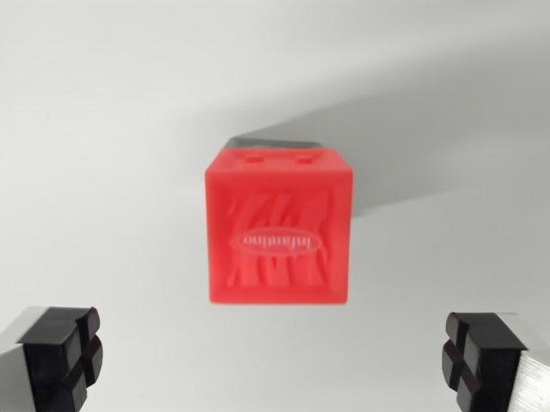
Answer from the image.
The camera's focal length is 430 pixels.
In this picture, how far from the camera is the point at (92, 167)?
about 0.267 metres

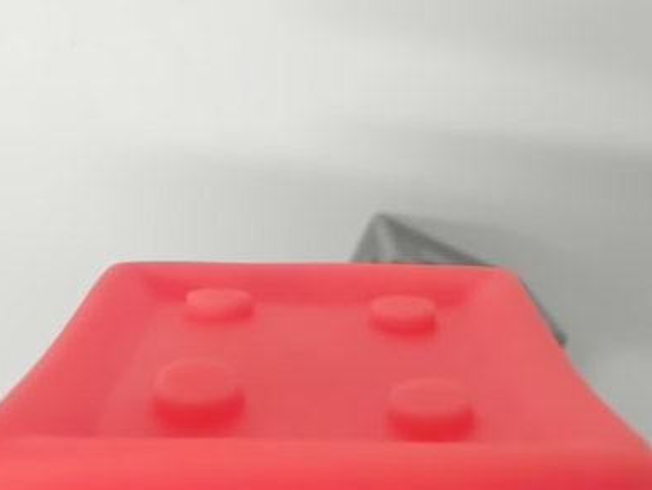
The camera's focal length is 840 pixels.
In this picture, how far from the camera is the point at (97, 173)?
about 0.271 metres

